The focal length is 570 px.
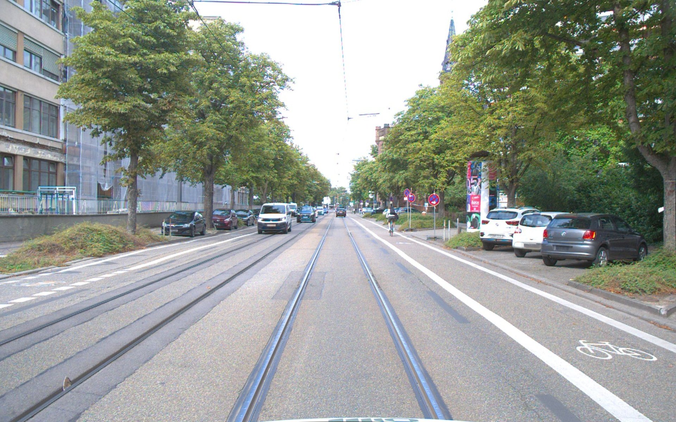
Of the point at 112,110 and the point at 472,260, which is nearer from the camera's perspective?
the point at 472,260

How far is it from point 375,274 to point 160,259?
7273mm

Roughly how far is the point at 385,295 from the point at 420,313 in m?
1.72

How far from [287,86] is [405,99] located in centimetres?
1362

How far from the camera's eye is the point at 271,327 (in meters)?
7.34

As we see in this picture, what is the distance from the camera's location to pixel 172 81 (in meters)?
25.3

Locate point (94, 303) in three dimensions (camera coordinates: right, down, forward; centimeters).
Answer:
(-398, 146, 908)

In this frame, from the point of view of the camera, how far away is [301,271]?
13.7 m

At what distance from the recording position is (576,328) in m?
7.61

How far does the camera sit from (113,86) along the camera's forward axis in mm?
21219

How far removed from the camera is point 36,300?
9.47 metres

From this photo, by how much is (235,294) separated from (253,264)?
5.62 metres

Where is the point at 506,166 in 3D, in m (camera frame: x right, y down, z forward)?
(7.61, -1.81, 26.53)

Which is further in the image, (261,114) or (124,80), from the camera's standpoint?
(261,114)

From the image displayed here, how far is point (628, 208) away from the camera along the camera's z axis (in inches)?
936

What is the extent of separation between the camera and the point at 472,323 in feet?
25.2

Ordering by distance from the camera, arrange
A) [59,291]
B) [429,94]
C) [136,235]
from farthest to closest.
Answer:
[429,94], [136,235], [59,291]

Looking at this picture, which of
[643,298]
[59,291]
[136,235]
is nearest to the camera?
[643,298]

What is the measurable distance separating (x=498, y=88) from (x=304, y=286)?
70.2 ft

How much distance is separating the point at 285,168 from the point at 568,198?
174 feet

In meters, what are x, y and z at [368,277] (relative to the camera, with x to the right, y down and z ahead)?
(0.55, 1.48, 12.56)

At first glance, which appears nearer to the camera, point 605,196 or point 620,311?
point 620,311

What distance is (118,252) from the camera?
20.0m
